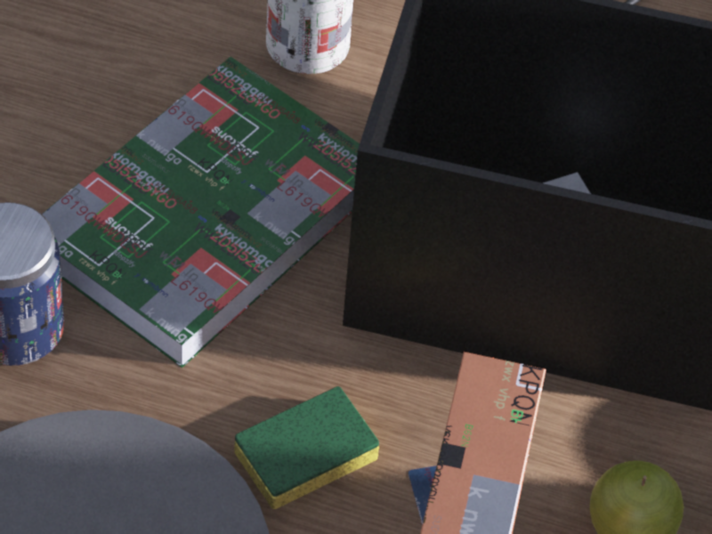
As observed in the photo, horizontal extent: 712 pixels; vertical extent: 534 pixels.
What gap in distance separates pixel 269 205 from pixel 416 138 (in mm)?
151

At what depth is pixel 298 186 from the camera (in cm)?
201.7

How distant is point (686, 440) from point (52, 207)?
1.760 feet

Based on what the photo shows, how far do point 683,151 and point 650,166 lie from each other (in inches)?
1.43

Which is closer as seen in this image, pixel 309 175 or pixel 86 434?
pixel 86 434

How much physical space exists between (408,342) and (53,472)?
0.303 meters

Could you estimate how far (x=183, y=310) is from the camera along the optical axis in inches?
76.25

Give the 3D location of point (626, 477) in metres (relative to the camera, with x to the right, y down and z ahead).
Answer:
(0.199, 0.155, 1.830)

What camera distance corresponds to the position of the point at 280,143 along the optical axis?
2.043 meters

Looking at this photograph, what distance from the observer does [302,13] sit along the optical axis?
2065 mm

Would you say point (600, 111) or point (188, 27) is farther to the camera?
point (188, 27)

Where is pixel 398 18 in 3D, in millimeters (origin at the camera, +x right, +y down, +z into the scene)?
(37, -218, 2176)

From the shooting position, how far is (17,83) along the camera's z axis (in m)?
2.108

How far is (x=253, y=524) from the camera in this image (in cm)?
183.7

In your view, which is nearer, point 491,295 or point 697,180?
point 491,295

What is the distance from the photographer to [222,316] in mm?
1952

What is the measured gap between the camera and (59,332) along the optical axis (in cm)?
193.6

